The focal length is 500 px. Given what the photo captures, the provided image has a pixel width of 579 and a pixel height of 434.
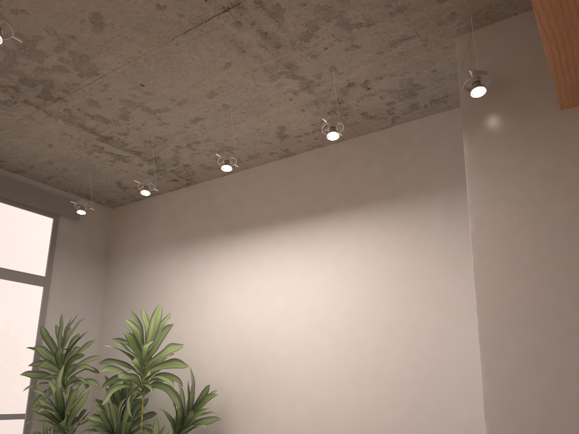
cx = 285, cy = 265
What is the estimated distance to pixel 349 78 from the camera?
3158 millimetres

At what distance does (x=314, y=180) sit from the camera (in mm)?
4022

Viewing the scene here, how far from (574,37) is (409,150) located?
1710mm

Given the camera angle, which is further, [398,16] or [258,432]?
[258,432]

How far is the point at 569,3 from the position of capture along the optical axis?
1.73 m

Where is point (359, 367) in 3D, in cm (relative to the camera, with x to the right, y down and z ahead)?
(51, 70, 345)

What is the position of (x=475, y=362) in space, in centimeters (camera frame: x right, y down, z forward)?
(115, 59, 303)

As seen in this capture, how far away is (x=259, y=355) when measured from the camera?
3958 millimetres

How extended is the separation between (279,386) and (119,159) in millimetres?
2369

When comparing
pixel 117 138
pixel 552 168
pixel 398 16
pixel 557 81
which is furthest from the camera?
pixel 117 138

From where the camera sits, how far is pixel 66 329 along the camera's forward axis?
4.30 meters

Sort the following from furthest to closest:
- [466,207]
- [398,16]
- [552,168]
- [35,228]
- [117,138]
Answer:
[35,228] > [117,138] > [466,207] > [398,16] > [552,168]

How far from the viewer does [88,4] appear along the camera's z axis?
8.49 feet

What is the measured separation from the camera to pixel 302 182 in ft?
13.4

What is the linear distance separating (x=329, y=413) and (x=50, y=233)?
10.6 ft

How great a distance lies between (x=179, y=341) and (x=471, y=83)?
3.18 m

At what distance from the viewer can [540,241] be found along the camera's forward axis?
7.55 feet

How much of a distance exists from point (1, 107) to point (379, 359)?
3.20 meters

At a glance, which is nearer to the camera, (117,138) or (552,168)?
(552,168)

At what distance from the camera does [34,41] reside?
2877 mm

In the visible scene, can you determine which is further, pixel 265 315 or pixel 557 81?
pixel 265 315

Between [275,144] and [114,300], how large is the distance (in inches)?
96.0

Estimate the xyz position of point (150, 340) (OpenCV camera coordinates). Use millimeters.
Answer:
(-1000, 555, 3692)
